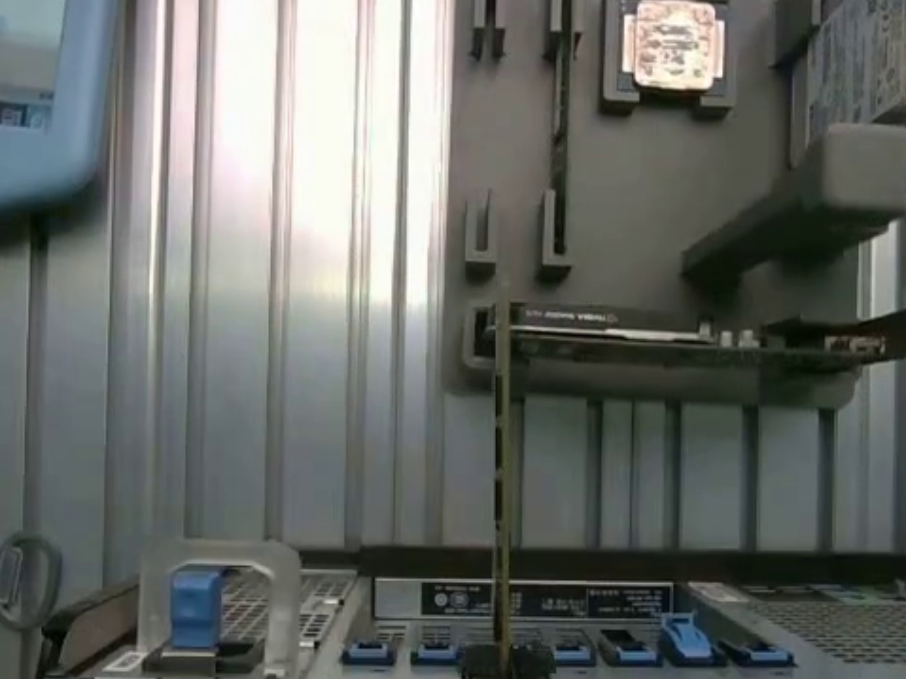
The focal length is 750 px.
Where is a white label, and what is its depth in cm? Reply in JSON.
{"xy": [857, 46], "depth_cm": 30.4}
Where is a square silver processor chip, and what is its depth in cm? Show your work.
Position in the image: (678, 50)
Edges: (676, 89), (679, 0)
Apparent size = sqrt((679 - 676)**2 + (89 - 0)**2) = 89 px
Actual size ~ 4.4 cm
Depth = focal length * actual size / apparent size = 750 * 4.4 / 89 = 37.1 cm
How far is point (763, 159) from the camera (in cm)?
36.9
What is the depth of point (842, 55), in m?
0.32
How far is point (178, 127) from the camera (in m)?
0.37
